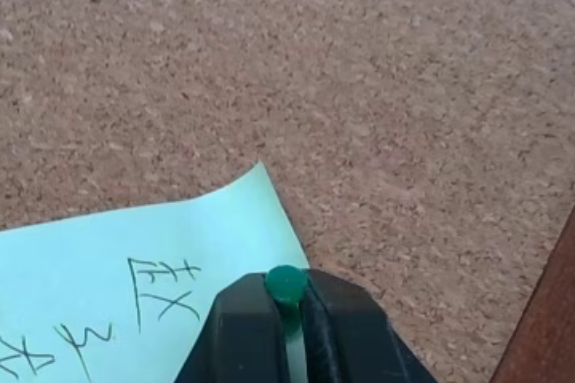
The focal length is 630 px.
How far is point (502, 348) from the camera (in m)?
0.11
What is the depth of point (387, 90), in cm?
14.4
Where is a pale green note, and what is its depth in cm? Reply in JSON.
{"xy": [88, 307], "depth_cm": 11.0}
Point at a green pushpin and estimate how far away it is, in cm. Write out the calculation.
Pixel: (286, 280)
Edges: (286, 265), (286, 332)
Size in the image = 332 − 265 = 67 px
Actual size ≈ 1.1 cm
Depth = focal length × actual size / size in the image = 630 × 1.1 / 67 = 10.3 cm
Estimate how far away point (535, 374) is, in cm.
10.5
